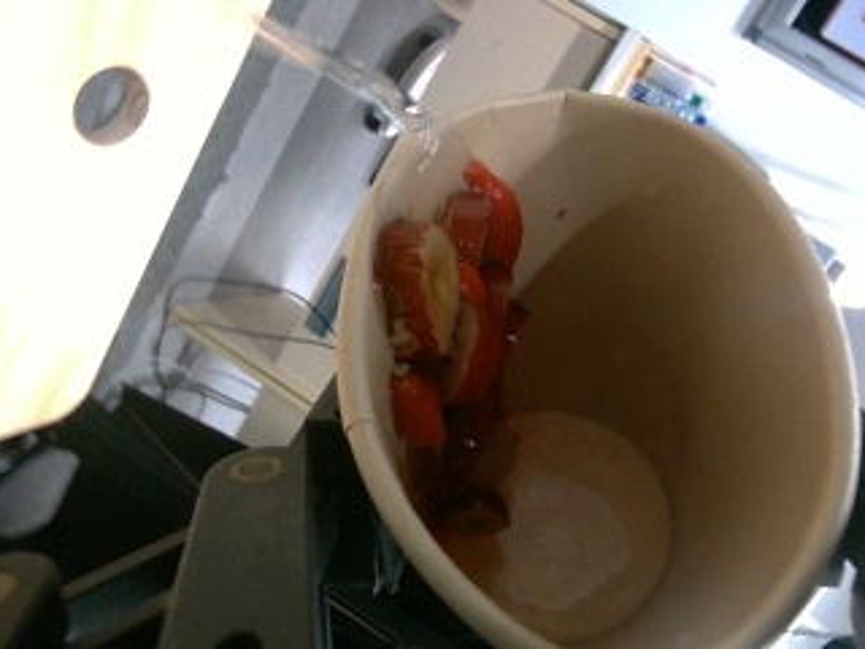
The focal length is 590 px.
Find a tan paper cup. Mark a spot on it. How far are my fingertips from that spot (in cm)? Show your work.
Where the fingertips would meet: pixel (558, 358), depth: about 11.2 cm
Tan paper cup: pixel (682, 347), depth: about 12.9 cm
Ahead = object depth - fingertip depth = 12.9 - 11.2 = 1.7 cm
Right of the fingertips: about 2.8 cm
Down from the fingertips: about -0.1 cm
Straight-line distance = sqrt(ahead^2 + right^2 + down^2) = sqrt(1.7^2 + 2.8^2 + (-0.1)^2) = 3.3 cm
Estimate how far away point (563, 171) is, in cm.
11.5
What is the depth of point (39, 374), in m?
0.408
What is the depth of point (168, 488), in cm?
129.5
